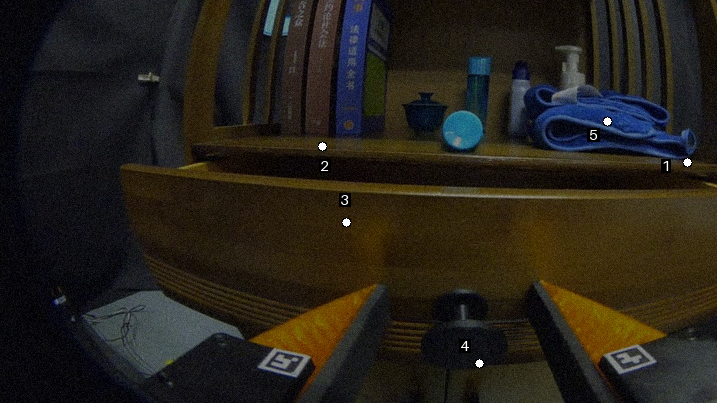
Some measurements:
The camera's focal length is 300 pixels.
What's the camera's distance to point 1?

148 millimetres

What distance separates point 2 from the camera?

246 millimetres

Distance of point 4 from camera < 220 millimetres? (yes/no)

Yes

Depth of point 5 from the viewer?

194 millimetres

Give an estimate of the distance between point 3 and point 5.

249 millimetres

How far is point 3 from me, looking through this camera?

143 millimetres

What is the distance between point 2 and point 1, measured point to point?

338 millimetres

